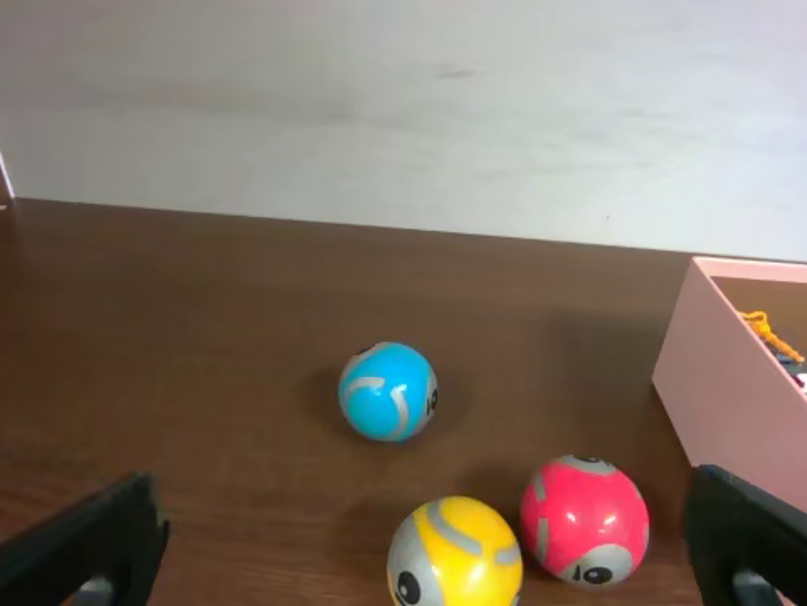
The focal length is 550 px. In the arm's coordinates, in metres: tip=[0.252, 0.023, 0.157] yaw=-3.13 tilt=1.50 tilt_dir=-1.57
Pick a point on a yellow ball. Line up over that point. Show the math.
Yellow ball: at (454, 566)
Spot straight below the gripper: below the image
Gap right in the image: about 0.019 m
Gap up in the image: about 0.070 m
Image right, in the arm's axes = (cos(yaw), sin(yaw)) = (cos(-3.13), sin(-3.13)) = (-1.000, -0.012)
Image up, in the arm's axes = (-sin(yaw), cos(yaw)) = (0.012, -1.000)
Move = gap right * image right + gap up * image up = 0.019 * (-1.000, -0.012) + 0.070 * (0.012, -1.000) = (-0.018, -0.070) m
Target = tip + move = (0.252, 0.023) + (-0.018, -0.070) = (0.234, -0.047) m
Length of the move = sqrt((-0.018)^2 + (-0.070)^2) = 0.072 m
Lined up already (within 0.02 m)? 0.072 >= 0.02, so no
